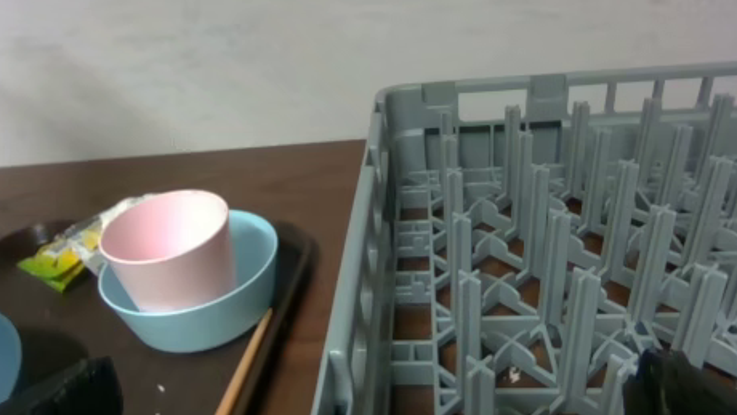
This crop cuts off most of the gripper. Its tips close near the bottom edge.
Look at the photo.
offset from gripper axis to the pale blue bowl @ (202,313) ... left 9.6 centimeters, down 11.1 centimeters
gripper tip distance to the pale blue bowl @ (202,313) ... 23.1 centimeters
